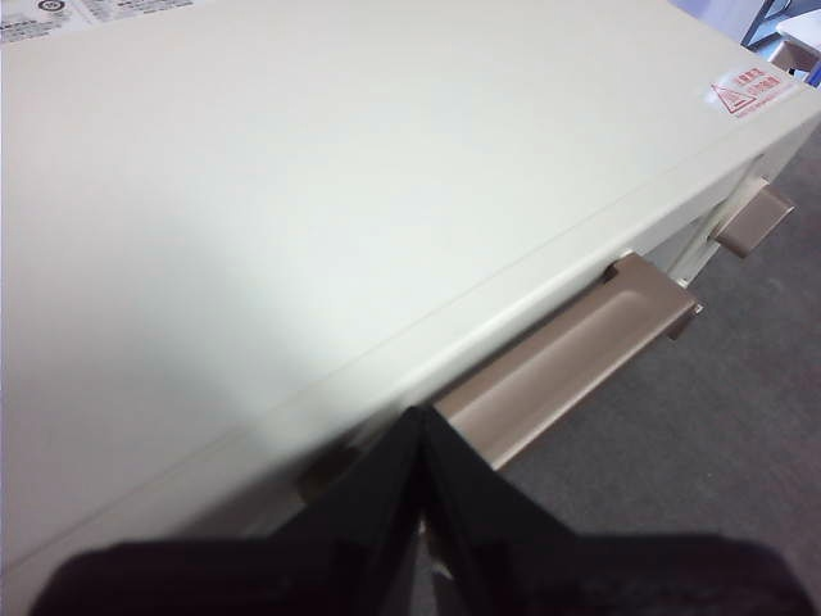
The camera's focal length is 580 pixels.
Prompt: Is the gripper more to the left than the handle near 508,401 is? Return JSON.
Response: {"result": true}

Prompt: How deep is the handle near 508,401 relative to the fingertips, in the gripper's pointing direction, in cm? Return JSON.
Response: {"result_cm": 3}

